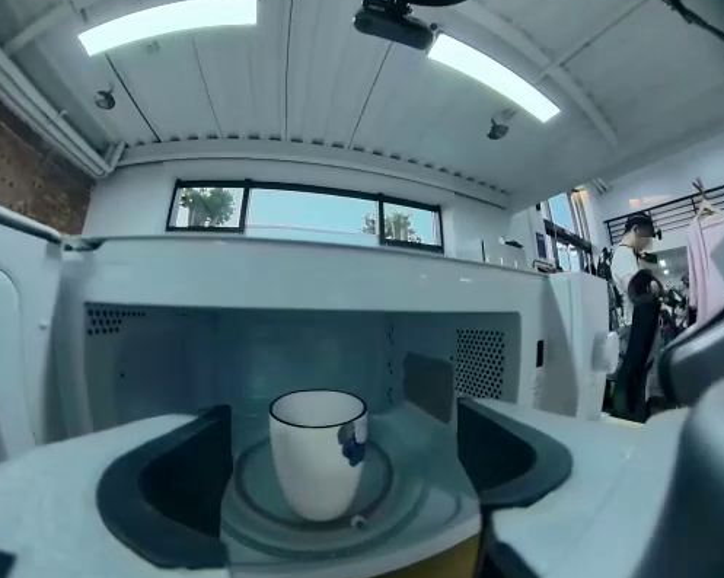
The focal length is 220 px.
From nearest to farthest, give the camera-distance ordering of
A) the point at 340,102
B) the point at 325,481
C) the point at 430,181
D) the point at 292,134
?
the point at 325,481, the point at 340,102, the point at 292,134, the point at 430,181

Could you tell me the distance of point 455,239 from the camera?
108.61 inches

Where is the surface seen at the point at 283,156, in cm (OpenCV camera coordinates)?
(-82.2, -145.6, 211.6)

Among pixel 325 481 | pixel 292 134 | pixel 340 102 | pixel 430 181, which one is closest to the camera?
pixel 325 481

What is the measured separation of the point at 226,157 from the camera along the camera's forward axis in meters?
1.993

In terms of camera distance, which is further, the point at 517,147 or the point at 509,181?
the point at 509,181

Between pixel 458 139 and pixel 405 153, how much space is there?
61.4 centimetres

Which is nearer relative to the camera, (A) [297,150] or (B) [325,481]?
(B) [325,481]

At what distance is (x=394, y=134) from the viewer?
211.5cm

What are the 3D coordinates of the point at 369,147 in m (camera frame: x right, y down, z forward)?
(0.106, -1.619, 2.312)

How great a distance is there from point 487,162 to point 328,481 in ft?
10.815

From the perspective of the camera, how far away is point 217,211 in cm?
219.2

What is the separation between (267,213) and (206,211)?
73.7cm

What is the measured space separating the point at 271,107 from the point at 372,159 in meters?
1.228

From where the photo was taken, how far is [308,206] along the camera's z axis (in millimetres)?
2538

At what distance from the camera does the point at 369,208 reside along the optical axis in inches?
109.25

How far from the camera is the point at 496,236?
3.004 metres

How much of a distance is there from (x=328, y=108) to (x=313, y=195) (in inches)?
40.76

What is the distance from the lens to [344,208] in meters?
2.673

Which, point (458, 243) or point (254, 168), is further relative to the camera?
point (458, 243)

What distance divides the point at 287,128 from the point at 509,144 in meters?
2.428

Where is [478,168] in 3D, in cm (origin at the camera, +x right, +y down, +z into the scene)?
(152.4, -157.7, 255.2)

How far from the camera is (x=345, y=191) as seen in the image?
2685 mm
